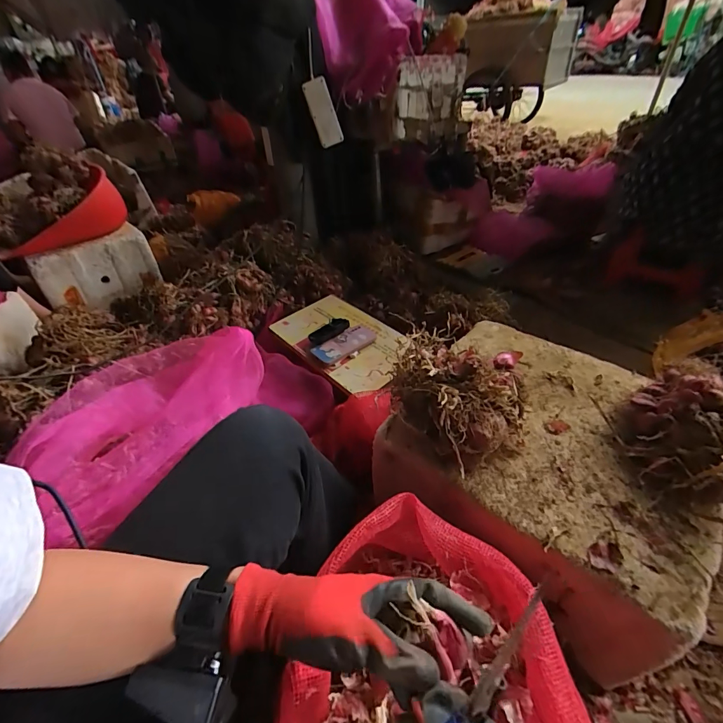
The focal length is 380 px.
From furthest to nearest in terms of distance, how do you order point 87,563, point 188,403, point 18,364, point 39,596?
point 18,364 > point 188,403 > point 87,563 > point 39,596

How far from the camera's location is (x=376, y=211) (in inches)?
66.62

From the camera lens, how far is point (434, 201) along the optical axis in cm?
159.8

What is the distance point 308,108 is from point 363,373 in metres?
0.885

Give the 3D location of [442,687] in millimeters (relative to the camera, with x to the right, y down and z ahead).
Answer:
(55, 221, 255)

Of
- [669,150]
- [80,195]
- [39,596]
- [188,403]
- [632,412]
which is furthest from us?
[80,195]

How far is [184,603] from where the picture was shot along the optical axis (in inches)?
10.68

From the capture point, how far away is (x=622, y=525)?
0.484 m

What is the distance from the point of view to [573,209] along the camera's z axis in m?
1.855

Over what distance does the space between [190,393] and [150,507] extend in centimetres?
13.4

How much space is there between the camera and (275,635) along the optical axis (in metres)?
0.267

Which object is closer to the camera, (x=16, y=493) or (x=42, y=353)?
(x=16, y=493)

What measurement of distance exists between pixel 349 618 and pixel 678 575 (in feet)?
1.405

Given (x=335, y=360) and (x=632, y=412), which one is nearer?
(x=632, y=412)

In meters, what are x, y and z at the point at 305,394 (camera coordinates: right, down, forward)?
(-0.133, 0.077, 0.891)

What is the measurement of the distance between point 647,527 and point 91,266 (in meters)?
1.770

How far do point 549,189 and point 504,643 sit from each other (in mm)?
1976

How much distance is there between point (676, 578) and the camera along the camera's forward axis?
439mm

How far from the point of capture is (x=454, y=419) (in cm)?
51.4

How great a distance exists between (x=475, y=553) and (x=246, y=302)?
0.928m

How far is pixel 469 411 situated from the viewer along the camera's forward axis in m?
0.517

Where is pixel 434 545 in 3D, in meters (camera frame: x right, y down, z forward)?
(0.091, 0.228, 0.467)

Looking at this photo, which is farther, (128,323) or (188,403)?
(128,323)
